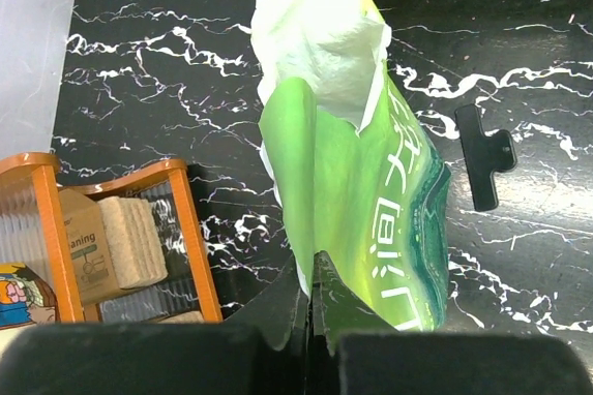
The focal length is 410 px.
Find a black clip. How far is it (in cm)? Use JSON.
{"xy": [487, 153], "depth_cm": 37.7}
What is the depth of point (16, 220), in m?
0.37
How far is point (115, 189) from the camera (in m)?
0.46
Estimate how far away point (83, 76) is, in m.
0.54
